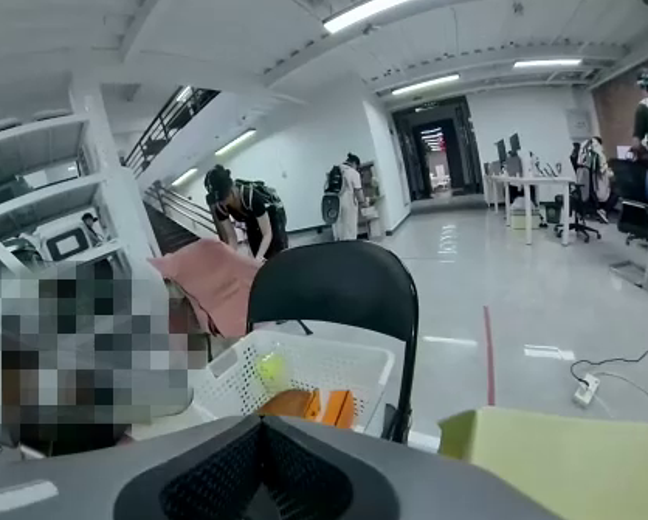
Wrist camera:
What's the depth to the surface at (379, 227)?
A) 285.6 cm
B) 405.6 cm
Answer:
B) 405.6 cm
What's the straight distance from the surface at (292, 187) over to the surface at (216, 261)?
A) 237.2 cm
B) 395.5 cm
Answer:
B) 395.5 cm
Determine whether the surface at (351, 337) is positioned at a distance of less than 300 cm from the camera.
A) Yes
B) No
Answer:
A) Yes
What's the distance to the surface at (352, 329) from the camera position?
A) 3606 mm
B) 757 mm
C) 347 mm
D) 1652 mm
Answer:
D) 1652 mm
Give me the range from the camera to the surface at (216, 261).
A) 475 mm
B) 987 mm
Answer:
B) 987 mm
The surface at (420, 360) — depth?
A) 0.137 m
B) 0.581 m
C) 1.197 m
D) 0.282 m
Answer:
C) 1.197 m
